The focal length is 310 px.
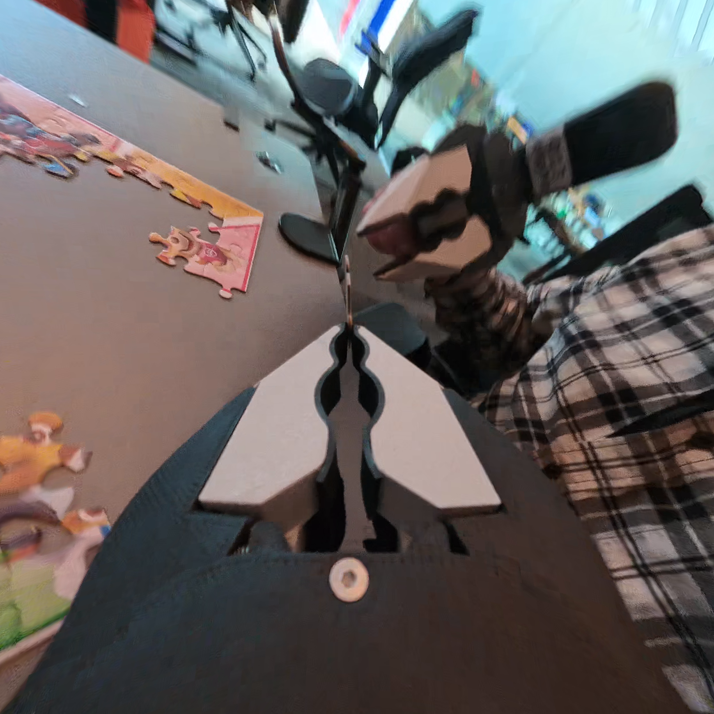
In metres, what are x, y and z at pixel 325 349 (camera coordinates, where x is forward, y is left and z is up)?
(0.113, 0.011, 0.002)

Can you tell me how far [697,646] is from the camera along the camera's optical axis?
18.8 centimetres

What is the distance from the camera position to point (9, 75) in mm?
236

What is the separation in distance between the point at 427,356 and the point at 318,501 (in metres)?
0.532

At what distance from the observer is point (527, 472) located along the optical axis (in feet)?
0.231

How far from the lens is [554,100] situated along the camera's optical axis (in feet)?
5.885

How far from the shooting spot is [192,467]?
70mm

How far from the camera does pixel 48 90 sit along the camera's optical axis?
0.250 metres

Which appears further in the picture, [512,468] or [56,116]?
[56,116]

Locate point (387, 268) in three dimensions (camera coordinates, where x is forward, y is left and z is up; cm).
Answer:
(17.6, -1.7, 4.9)

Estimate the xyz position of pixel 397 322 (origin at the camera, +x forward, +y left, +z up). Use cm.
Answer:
(53.7, -7.0, 5.8)

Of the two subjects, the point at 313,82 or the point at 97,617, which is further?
the point at 313,82

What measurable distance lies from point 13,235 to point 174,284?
0.084 metres

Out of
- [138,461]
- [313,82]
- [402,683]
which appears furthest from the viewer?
[313,82]

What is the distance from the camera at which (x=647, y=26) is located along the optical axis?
1479mm

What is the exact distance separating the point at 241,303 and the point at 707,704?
0.386 meters

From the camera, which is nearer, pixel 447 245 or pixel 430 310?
pixel 447 245

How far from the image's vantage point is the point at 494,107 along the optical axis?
3.220 meters

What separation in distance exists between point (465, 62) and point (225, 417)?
14.987ft

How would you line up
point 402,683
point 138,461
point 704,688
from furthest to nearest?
point 704,688 > point 138,461 > point 402,683

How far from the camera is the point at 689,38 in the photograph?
135.6 centimetres

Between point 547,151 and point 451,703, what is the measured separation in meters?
0.281

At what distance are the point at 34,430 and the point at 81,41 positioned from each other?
395 millimetres
